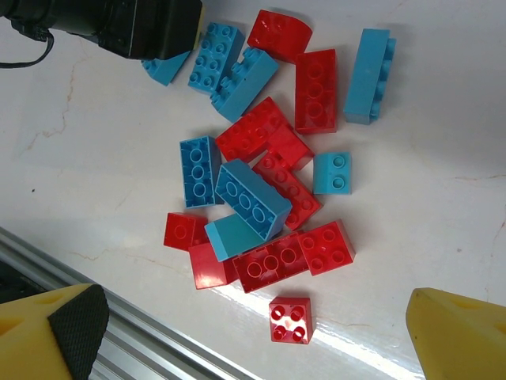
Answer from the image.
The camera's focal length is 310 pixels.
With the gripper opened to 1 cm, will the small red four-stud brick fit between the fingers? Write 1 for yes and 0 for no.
0

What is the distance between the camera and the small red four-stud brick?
25.2 cm

